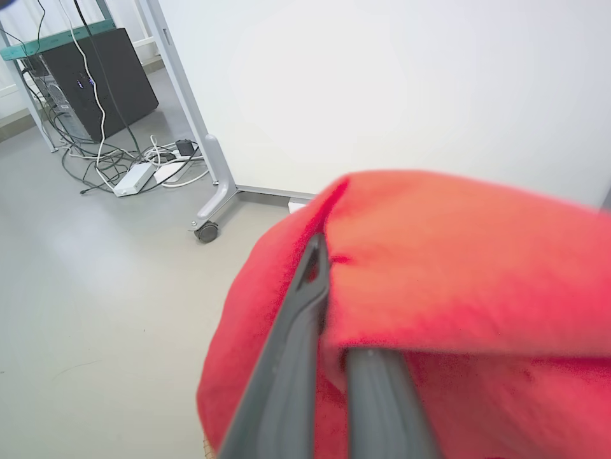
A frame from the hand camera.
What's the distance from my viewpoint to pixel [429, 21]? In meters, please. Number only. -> 0.492
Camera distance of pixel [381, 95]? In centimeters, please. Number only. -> 60.8
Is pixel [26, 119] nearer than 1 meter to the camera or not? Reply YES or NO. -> NO
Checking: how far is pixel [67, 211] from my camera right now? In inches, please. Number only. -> 47.6
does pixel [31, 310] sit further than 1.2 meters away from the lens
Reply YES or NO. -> NO
